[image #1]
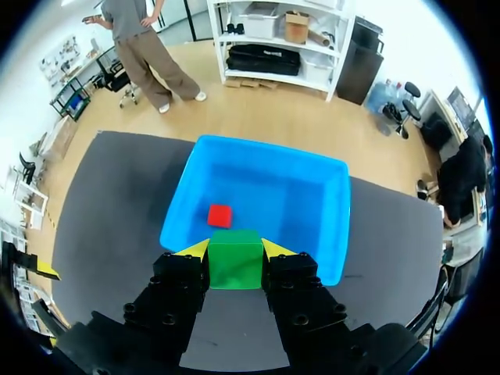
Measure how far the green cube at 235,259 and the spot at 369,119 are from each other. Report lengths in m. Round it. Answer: Roughly 1.9m.
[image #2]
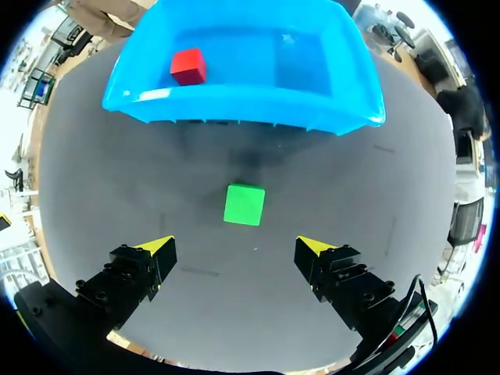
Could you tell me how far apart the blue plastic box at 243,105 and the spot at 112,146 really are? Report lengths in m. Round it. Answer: Roughly 0.2m.
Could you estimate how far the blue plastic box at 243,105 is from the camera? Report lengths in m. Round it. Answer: Roughly 0.1m.
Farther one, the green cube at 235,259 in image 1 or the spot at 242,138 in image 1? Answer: The spot at 242,138 in image 1.
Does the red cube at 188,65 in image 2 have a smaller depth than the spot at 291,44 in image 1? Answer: Yes.
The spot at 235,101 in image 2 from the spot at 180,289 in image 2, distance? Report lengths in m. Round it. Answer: Roughly 0.2m.
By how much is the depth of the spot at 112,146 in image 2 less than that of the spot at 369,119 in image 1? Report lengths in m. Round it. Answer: 1.1m.
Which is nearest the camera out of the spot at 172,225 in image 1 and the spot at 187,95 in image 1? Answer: The spot at 172,225 in image 1.
